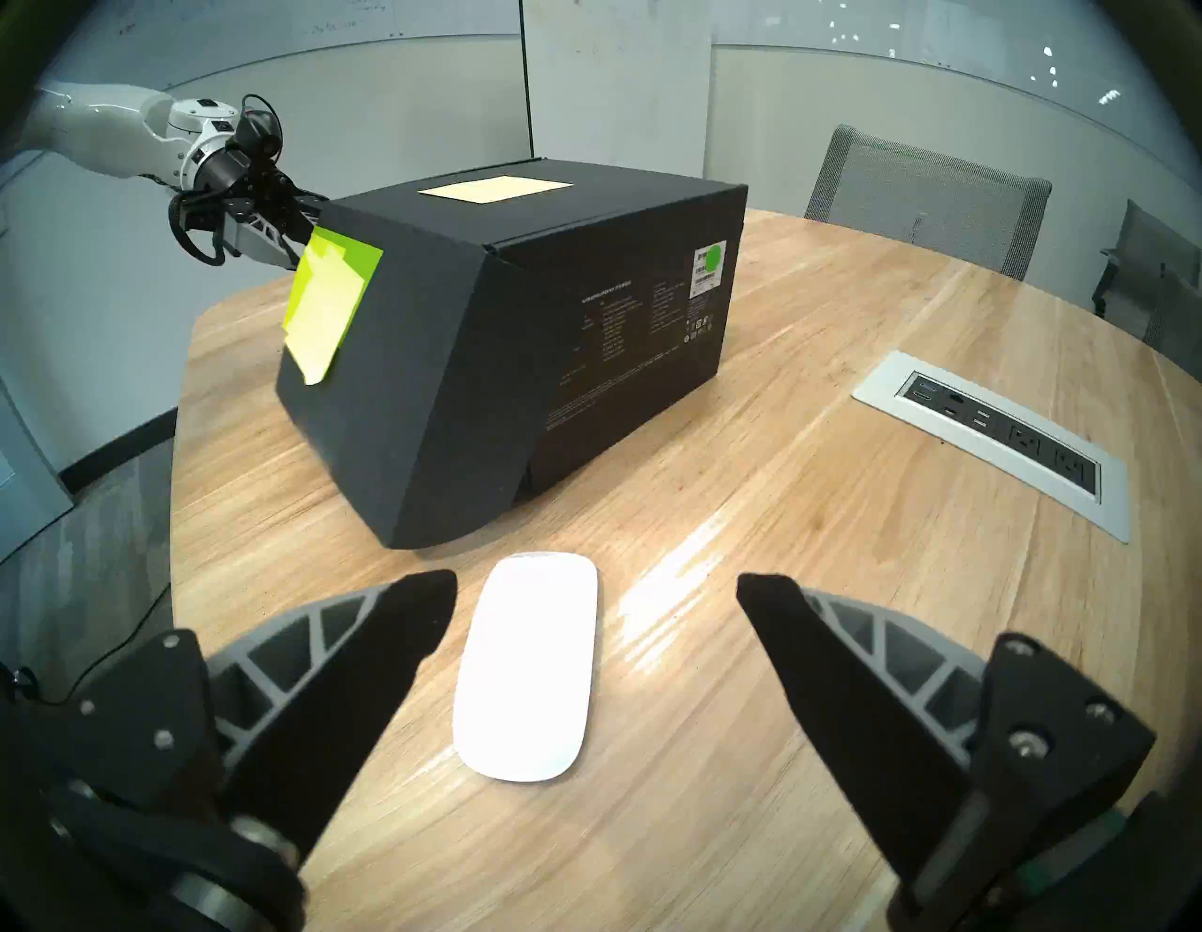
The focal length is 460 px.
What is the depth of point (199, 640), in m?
0.212
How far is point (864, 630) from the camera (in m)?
0.078
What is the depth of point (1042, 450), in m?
0.310
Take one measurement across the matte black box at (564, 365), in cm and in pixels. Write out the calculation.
Real size ≈ 25.8 cm
Edge pixels: (346, 335), (701, 384)
Apparent size = √((701 − 346)² + (384 − 335)²) = 358 px
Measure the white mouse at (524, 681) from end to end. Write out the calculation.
Real size ≈ 10.8 cm
Edge pixels: (511, 781), (541, 552)
Apparent size = √((541 − 511)² + (781 − 552)²) = 231 px
